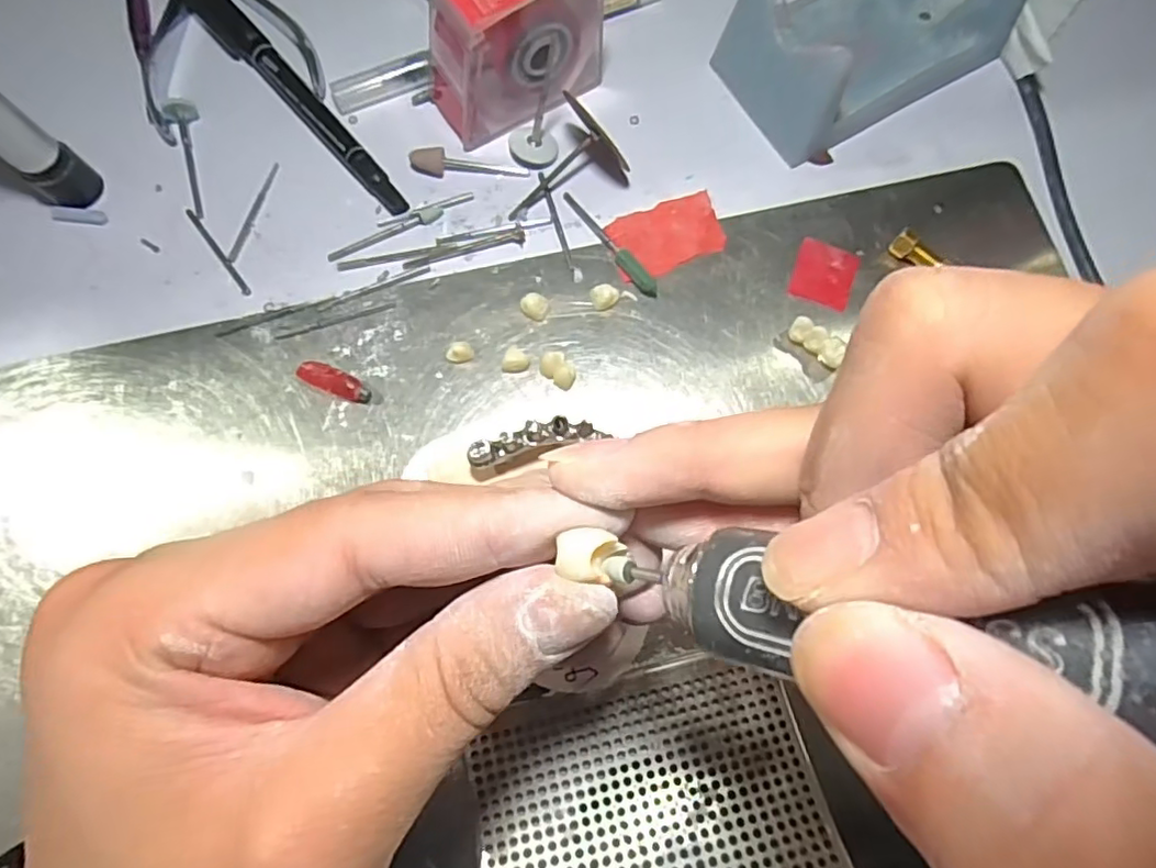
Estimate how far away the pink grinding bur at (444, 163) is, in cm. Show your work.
Edge pixels: (414, 149), (525, 177)
Actual size ≈ 4.4 cm
Size in pixels = sqrt((525 - 414)^2 + (177 - 149)^2) = 114 px
Focal length ≈ 650 px
Distance from the camera = focal length * actual size / size in pixels = 650 * 4.4 / 114 = 25.1 cm
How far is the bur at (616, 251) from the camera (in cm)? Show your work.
Edge pixels: (565, 191), (656, 296)
Actual size ≈ 5.2 cm
Size in pixels = sqrt((656 - 565)^2 + (296 - 191)^2) = 139 px
Distance from the camera = focal length * actual size / size in pixels = 650 * 5.2 / 139 = 24.3 cm
